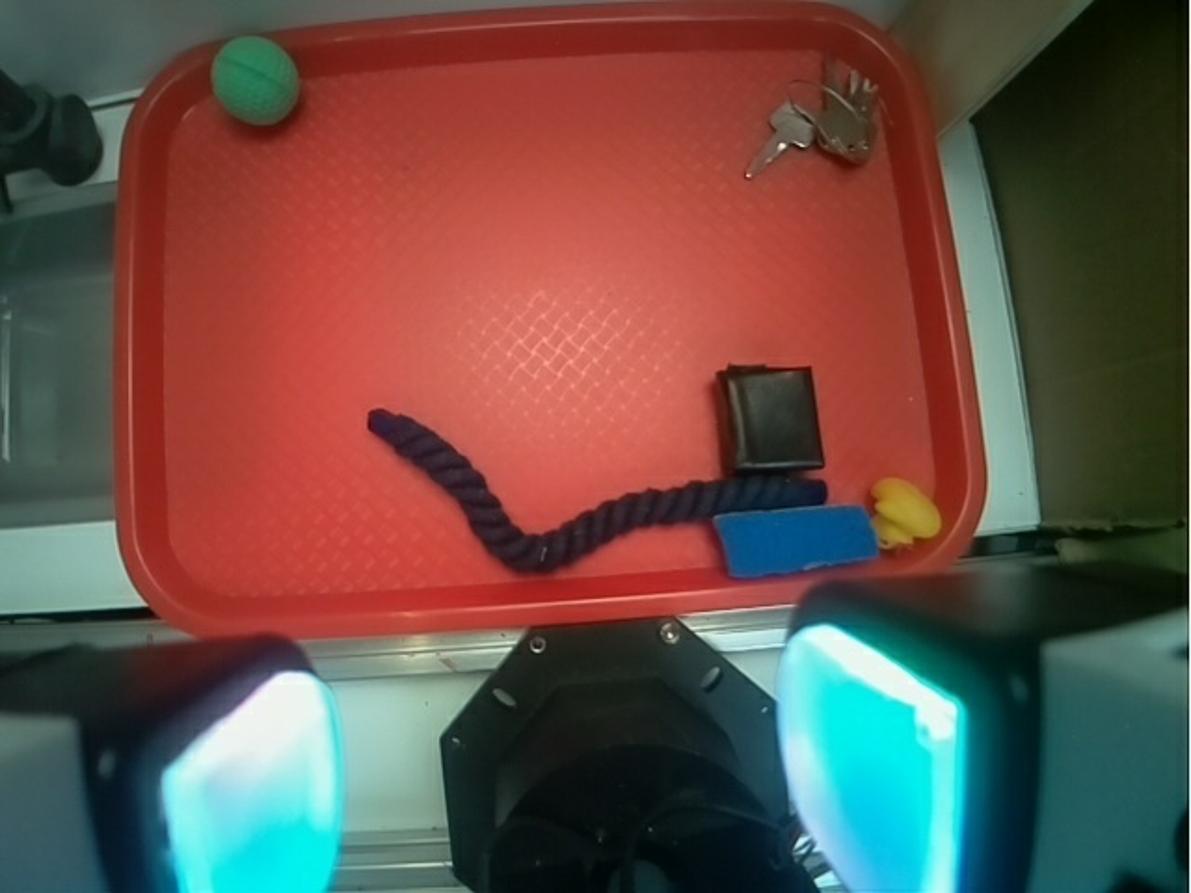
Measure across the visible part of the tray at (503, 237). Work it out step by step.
True size: about 40.5 cm
Edge pixels: (118, 346), (957, 287)
Apparent size = sqrt((957 - 118)^2 + (346 - 287)^2) = 841 px
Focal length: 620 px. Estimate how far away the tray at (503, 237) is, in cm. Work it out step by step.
Depth = focal length * true size / apparent size = 620 * 40.5 / 841 = 29.9 cm
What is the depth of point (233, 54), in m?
0.281
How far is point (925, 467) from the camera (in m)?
0.295
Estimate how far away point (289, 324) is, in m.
0.294
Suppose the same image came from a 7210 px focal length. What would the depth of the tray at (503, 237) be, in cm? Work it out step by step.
Depth = focal length * true size / apparent size = 7210 * 40.5 / 841 = 347.2 cm
